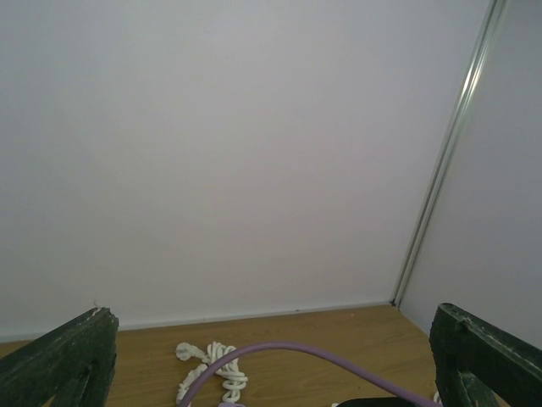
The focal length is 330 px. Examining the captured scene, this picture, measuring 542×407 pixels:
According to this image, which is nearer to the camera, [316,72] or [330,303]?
[316,72]

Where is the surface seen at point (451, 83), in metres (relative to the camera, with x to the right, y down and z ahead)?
(0.483, -0.328, 0.874)

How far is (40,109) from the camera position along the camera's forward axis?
0.546 metres

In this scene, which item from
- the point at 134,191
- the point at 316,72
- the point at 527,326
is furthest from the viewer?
the point at 527,326

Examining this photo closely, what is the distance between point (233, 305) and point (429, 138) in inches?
27.50

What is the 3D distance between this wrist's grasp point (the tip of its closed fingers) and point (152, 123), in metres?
0.602

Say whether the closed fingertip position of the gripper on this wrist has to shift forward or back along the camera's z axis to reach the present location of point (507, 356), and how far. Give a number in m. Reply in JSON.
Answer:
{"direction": "back", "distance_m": 0.031}

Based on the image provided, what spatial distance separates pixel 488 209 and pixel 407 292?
0.369 meters

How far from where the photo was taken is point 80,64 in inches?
21.49

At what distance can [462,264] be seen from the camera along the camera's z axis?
2.986 feet

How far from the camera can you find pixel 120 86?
58.0 cm

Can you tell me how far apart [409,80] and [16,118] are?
82.6 centimetres

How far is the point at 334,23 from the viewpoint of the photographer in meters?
0.686

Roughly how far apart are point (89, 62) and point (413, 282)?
40.78 inches

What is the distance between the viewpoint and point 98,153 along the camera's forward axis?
1.979ft

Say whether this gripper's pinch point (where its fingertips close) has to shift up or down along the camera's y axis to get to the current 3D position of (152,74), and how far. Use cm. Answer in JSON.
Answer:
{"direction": "up", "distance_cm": 27.2}

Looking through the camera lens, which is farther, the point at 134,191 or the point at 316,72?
the point at 316,72

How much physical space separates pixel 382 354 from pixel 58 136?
2.749ft

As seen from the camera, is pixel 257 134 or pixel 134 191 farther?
pixel 257 134

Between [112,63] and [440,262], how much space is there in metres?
0.966

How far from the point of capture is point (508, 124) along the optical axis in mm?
809

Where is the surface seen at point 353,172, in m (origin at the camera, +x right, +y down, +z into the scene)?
(0.215, -0.089, 0.854)

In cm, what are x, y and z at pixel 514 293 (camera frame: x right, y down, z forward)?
(58.9, 20.8, 79.0)

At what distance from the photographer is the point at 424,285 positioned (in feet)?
3.350

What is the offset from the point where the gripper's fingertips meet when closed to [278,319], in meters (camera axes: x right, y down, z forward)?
(0.021, 0.259, 0.773)

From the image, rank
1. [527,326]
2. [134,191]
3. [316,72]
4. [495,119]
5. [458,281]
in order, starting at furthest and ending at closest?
[458,281] → [495,119] → [527,326] → [316,72] → [134,191]

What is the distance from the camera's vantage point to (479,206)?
34.43 inches
